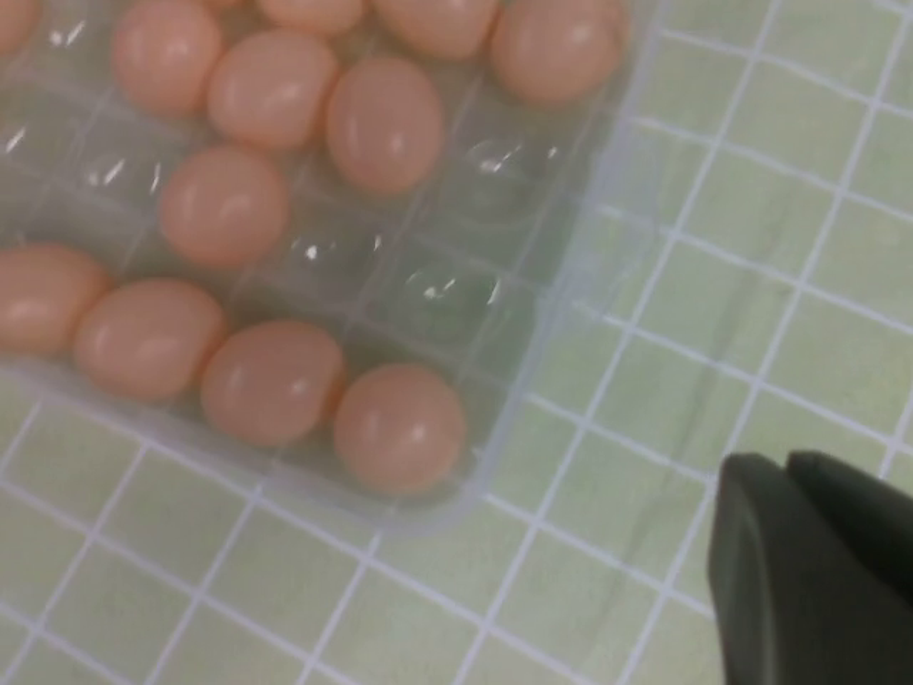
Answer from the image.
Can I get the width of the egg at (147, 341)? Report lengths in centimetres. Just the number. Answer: 4.3
